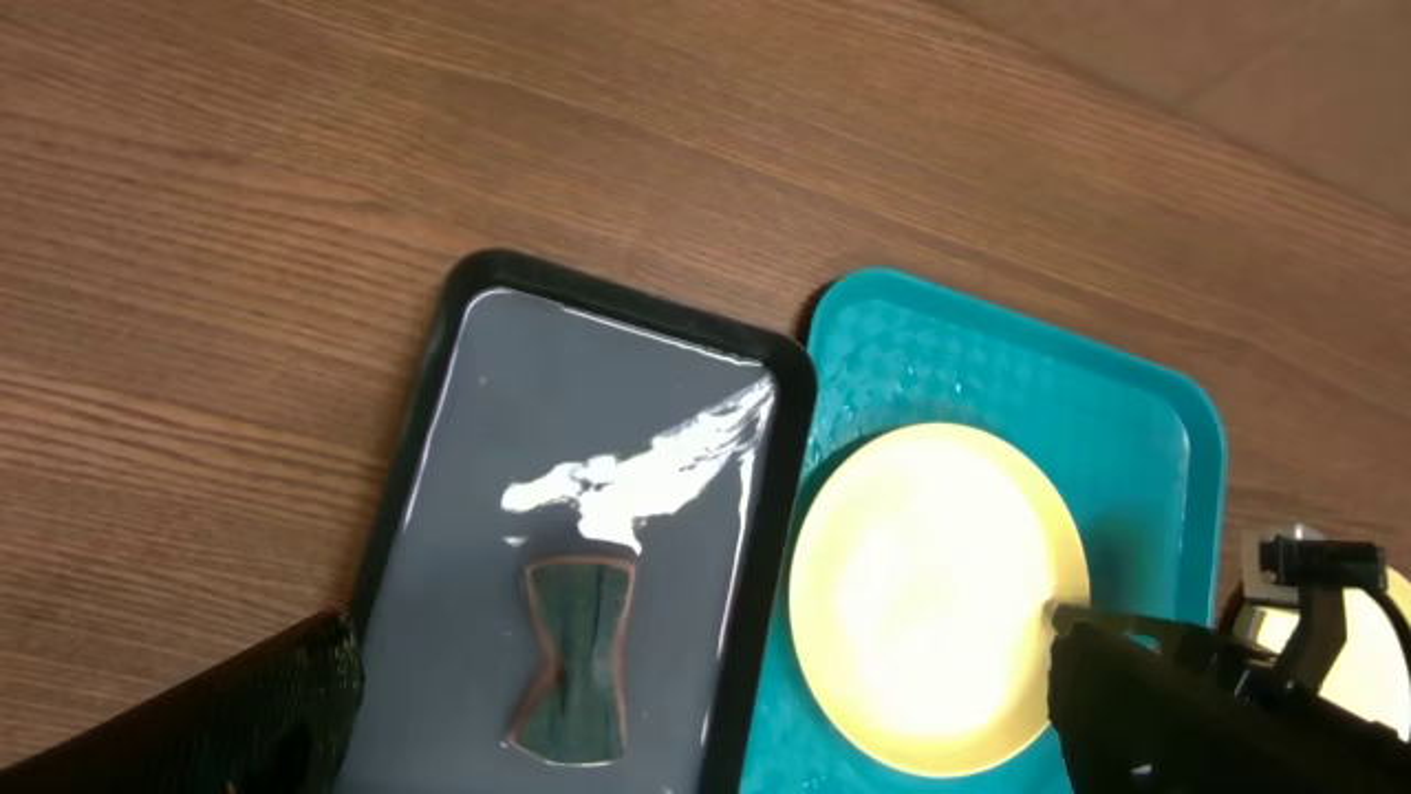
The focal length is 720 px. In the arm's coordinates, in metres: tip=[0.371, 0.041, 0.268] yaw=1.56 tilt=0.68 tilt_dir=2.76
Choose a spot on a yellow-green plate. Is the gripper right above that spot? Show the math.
Yellow-green plate: pixel (938, 552)
Spot straight below the gripper: (549, 555)
Error right in the picture ≈ 0.218 m
Error up in the picture ≈ 0.001 m
Picture right, in the arm's axes = (cos(yaw), sin(yaw)) = (cos(1.56), sin(1.56)) = (0.011, 1.000)
Picture up, in the arm's axes = (-sin(yaw), cos(yaw)) = (-1.000, 0.011)
Move = error right × picture right + error up × picture up = 0.218 × (0.011, 1.000) + 0.001 × (-1.000, 0.011) = (0.001, 0.218) m
New position = tip + move = (0.371, 0.041) + (0.001, 0.218) = (0.372, 0.259) m
Distance to move = √(0.001² + 0.218²) = 0.218 m
Lined up (within 0.02 m)? 0.218 ≥ 0.02, so no
